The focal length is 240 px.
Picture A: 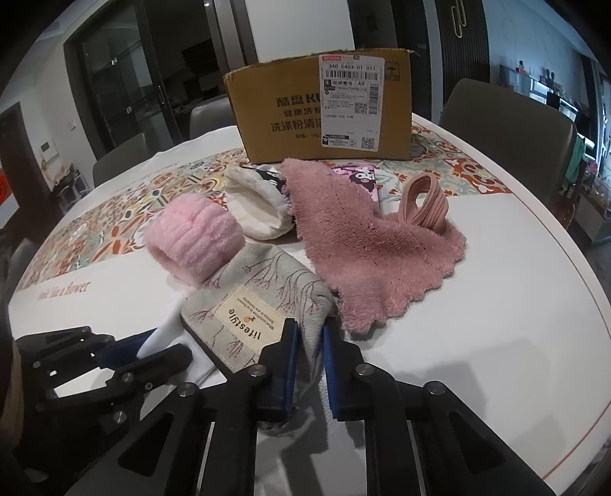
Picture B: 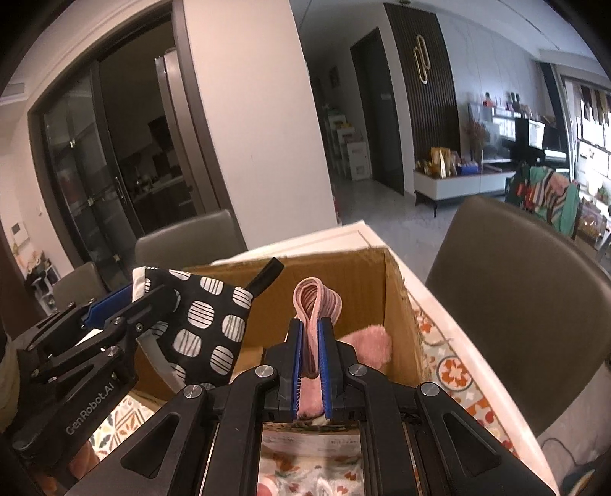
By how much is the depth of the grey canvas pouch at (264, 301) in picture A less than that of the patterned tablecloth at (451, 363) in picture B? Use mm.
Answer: 102 mm
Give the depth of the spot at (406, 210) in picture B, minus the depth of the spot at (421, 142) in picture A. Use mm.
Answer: 1945 mm
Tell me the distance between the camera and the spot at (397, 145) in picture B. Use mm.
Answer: About 2327 mm
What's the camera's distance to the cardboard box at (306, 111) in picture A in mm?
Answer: About 245 mm
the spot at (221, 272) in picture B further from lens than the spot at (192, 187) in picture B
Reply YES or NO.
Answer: NO
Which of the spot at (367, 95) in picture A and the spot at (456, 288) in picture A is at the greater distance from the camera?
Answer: The spot at (367, 95) in picture A
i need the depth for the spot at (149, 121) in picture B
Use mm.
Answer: About 2343 mm
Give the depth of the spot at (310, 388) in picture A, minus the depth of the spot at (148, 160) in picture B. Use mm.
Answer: -2584 mm
